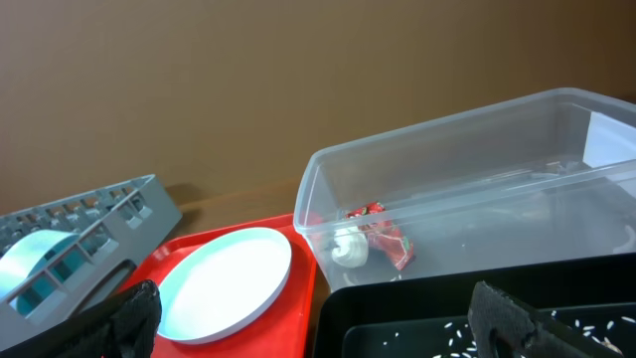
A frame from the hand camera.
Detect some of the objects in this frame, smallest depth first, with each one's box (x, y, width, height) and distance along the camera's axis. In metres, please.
1. red snack wrapper: [346, 202, 67, 68]; 0.278 m
2. black tray: [313, 254, 323, 104]; 0.280 m
3. red tray: [121, 214, 195, 144]; 0.319 m
4. clear plastic bin: [294, 89, 342, 201]; 0.392 m
5. white oval plate: [158, 228, 133, 116]; 0.412 m
6. gray dish rack: [0, 175, 182, 176]; 0.508 m

